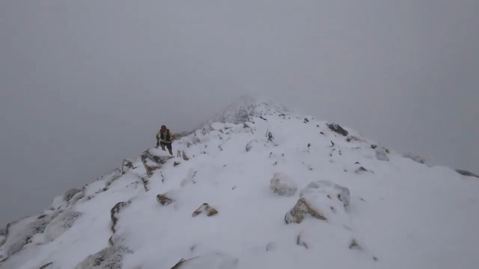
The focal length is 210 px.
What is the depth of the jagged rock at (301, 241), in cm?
443.4
